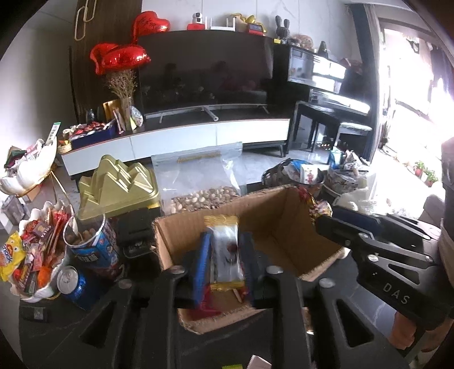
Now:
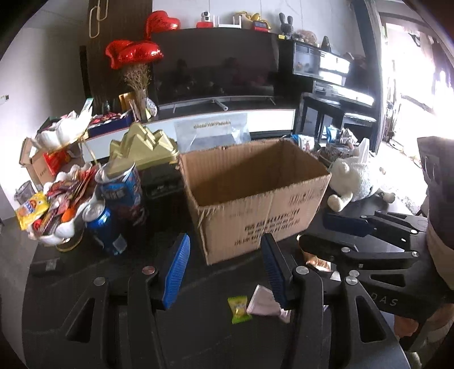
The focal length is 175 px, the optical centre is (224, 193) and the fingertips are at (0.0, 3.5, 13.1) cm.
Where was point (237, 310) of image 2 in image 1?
out of view
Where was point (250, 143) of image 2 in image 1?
[247, 194]
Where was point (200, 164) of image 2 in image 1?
[184, 227]
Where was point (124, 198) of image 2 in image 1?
[98, 261]
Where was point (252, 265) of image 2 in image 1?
[246, 333]
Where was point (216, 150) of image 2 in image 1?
[203, 210]
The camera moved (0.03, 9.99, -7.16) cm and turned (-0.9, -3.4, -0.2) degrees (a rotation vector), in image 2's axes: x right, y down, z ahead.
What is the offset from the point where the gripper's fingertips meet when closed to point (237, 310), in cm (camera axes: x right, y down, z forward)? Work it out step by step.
In image 1: out of view, so can't triangulate
Depth ≈ 22.3 cm
Right of the camera ≈ 1.9 cm
Down from the camera ≈ 18.0 cm
Offset = (right, down, depth) - fingertips = (1.9, 18.0, 22.3) - (0.0, 3.5, 13.1) = (1.9, 14.5, 9.2) cm
Would the fingertips close on that exact spot? no
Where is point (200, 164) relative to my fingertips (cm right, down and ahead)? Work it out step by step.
In image 1: (184, 227)
Lens distortion: small
Corrected for the turn = (184, 227) rotated by (0.9, 3.4, 0.2) degrees = (195, 224)
Shift in y = 224 - 164 = 60 px
Pixels from centre = 224 - 193 = 31 px
Depth = (focal length * move down - pixels from centre * move ahead) / shift = (175 * 9.99 - 31 * (-7.16)) / 60 = (1748.25 - (-221.96)) / 60 = 1970.21 / 60 = 32.8 cm
Right of the camera = (x - centre x) * depth / focal length = (200 - 224) * 32.8 / 175 = -4.5 cm
Down from the camera = (y - centre y) * depth / focal length = (164 - 193) * 32.8 / 175 = -5.4 cm
Offset = (right, down, depth) - fingertips = (-4.5, -5.4, 32.8) - (0.0, 3.5, 13.1) = (-4.5, -8.9, 19.7) cm
Would the fingertips close on that exact spot? no
